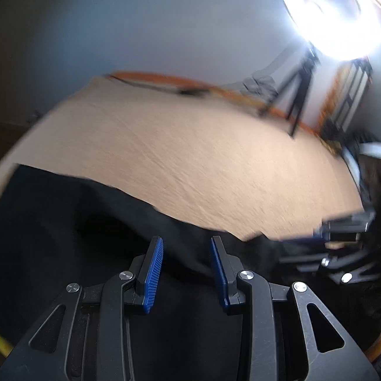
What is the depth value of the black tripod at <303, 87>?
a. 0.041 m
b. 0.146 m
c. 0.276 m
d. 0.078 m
c.
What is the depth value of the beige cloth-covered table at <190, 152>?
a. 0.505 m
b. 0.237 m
b.
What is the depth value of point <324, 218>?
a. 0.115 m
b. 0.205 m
b.
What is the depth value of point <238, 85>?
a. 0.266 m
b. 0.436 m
b.
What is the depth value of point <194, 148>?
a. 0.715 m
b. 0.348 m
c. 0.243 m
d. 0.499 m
c.
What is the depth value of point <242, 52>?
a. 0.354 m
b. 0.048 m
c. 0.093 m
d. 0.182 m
a.
